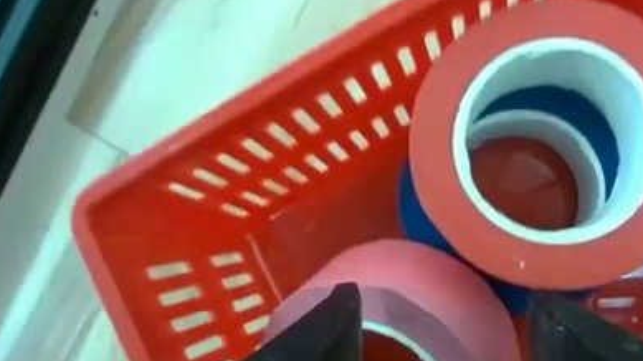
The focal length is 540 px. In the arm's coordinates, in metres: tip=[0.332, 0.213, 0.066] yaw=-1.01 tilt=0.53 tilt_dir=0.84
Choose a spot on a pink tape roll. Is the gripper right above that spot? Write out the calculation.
Pink tape roll: pixel (419, 279)
Going straight down, the gripper lands at: (447, 310)
Offset right in the image: about -0.006 m
Offset up in the image: about 0.007 m
Image right, in the arm's axes = (cos(yaw), sin(yaw)) = (cos(-1.01), sin(-1.01)) = (0.532, -0.847)
Image up, in the arm's axes = (-sin(yaw), cos(yaw)) = (0.847, 0.532)
Move = offset right * image right + offset up * image up = -0.006 * (0.532, -0.847) + 0.007 * (0.847, 0.532) = (0.003, 0.009) m
Goal = tip + move = (0.332, 0.213) + (0.003, 0.009) = (0.335, 0.222) m
Length of the move = sqrt(0.003^2 + 0.009^2) = 0.009 m
Lined up (within 0.02 m)? 0.009 < 0.02, so yes
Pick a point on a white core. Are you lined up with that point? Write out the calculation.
White core: pixel (637, 129)
Going straight down, the gripper lands at: (447, 310)
Offset right in the image: about 0.042 m
Offset up in the image: about 0.039 m
Image right, in the arm's axes = (cos(yaw), sin(yaw)) = (cos(-1.01), sin(-1.01)) = (0.532, -0.847)
Image up, in the arm's axes = (-sin(yaw), cos(yaw)) = (0.847, 0.532)
Move = offset right * image right + offset up * image up = 0.042 * (0.532, -0.847) + 0.039 * (0.847, 0.532) = (0.055, -0.015) m
Goal = tip + move = (0.332, 0.213) + (0.055, -0.015) = (0.387, 0.198) m
Length of the move = sqrt(0.055^2 + (-0.015)^2) = 0.057 m
Lined up (within 0.02 m)? 0.057 >= 0.02, so no
